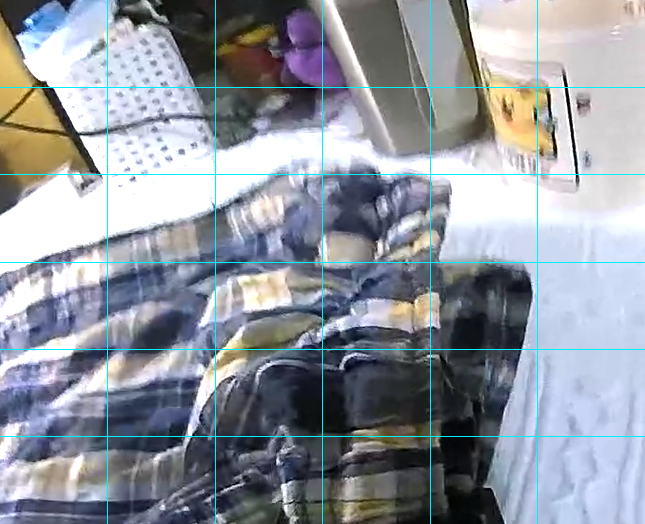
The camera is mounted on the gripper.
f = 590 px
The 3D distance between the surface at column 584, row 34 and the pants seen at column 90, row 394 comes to 8.8 in.
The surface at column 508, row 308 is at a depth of 7.8 in.
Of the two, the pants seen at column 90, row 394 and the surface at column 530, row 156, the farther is the surface at column 530, row 156.
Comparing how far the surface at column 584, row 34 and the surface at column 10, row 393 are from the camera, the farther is the surface at column 10, row 393.
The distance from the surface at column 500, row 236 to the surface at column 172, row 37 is 12.5 in.
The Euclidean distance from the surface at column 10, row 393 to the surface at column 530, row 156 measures 9.6 in.
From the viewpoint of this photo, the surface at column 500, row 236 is 9.4 in away.
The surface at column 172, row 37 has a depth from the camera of 16.9 in.
